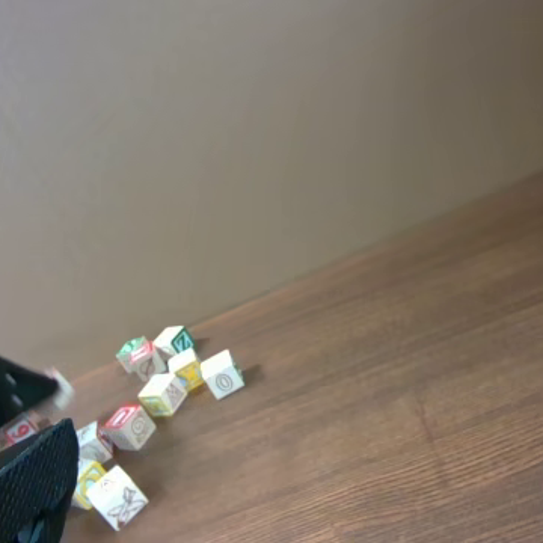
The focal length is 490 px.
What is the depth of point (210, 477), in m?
0.380
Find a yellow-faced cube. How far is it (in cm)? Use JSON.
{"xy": [186, 362], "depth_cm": 49.7}
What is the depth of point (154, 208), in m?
0.591
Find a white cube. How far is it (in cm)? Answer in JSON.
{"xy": [219, 370], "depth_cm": 46.2}
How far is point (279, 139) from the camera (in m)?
0.575
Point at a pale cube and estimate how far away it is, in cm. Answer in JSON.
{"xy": [162, 394], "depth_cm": 47.2}
